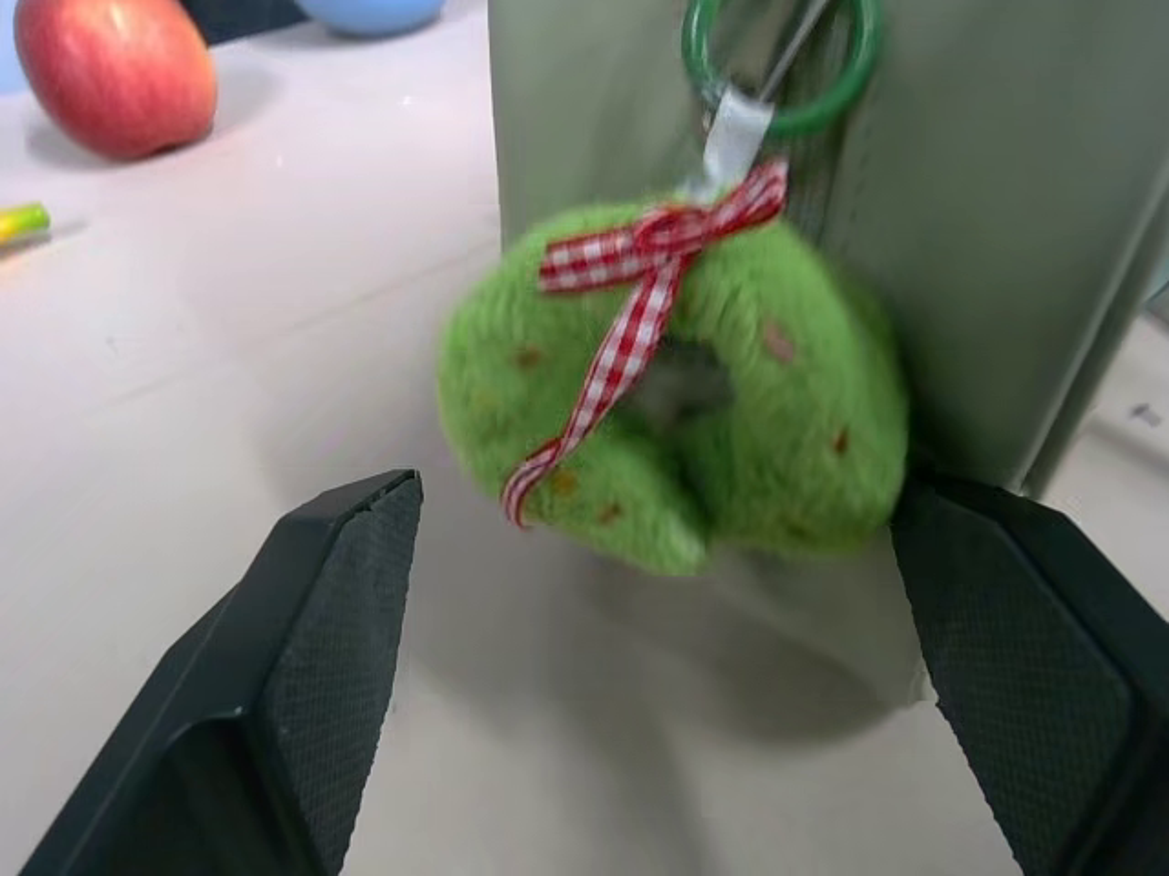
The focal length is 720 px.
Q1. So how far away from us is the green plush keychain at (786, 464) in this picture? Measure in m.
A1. 0.086

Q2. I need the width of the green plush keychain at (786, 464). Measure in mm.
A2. 65

